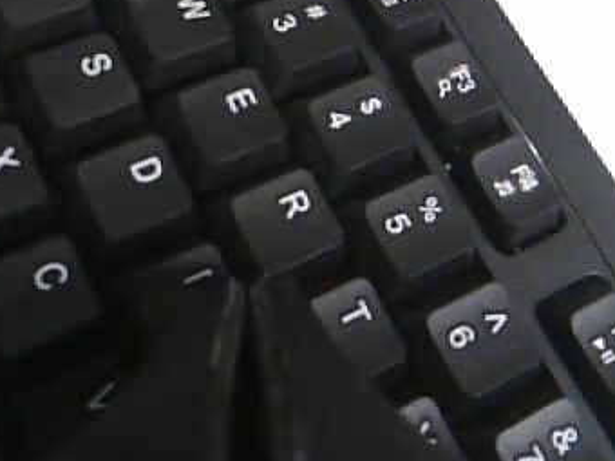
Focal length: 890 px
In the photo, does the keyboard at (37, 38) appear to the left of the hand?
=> yep
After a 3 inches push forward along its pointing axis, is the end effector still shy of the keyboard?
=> nope
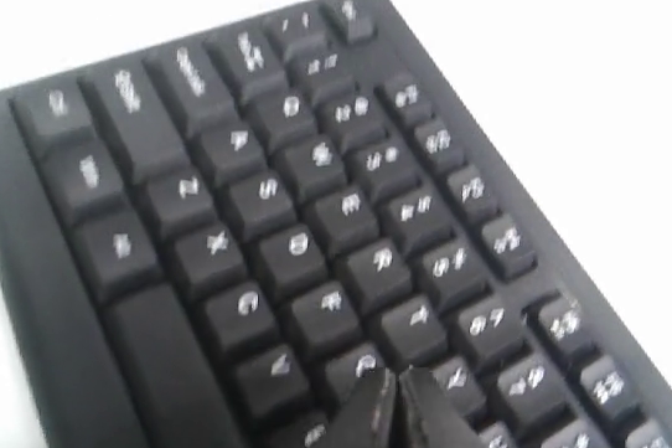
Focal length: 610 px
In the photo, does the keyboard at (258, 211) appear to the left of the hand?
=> yep
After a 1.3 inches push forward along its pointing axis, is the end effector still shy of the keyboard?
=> yep
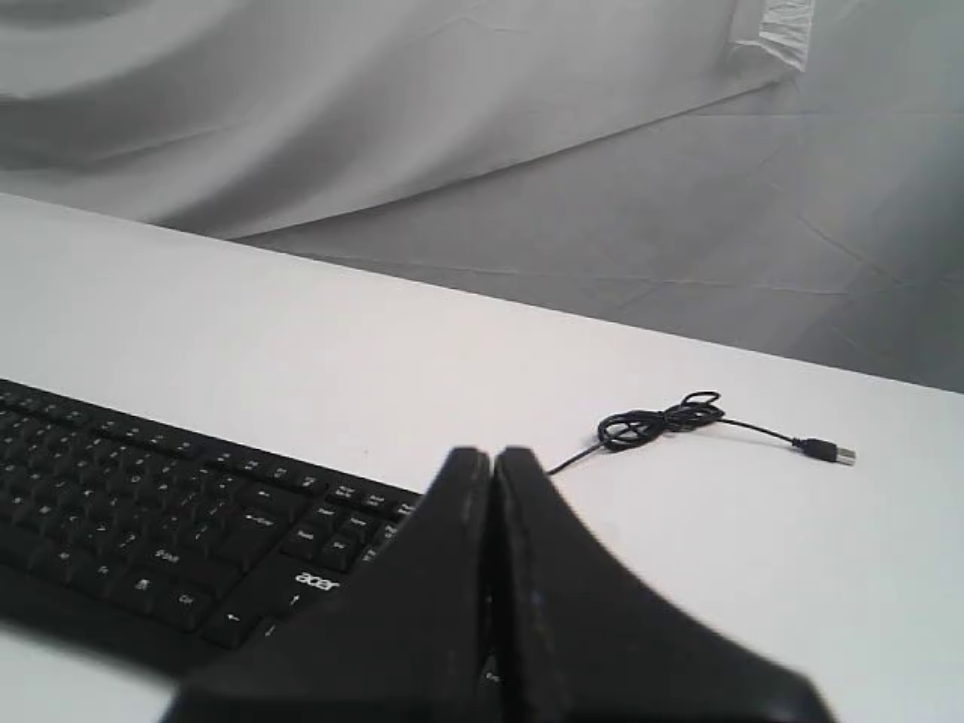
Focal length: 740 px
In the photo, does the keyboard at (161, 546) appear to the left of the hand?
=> yep
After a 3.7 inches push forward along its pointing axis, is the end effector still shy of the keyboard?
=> yep
